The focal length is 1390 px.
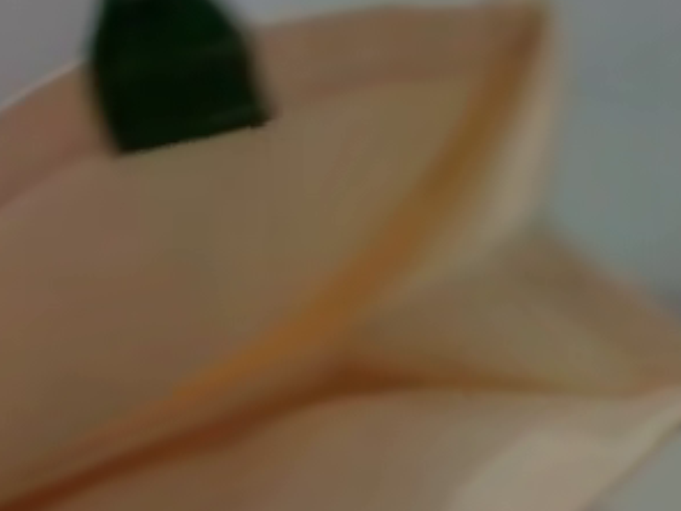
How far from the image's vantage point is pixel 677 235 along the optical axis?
50.3cm

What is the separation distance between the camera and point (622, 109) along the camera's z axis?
1.656 feet

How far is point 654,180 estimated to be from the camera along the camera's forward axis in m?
0.505

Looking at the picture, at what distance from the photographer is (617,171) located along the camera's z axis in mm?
521
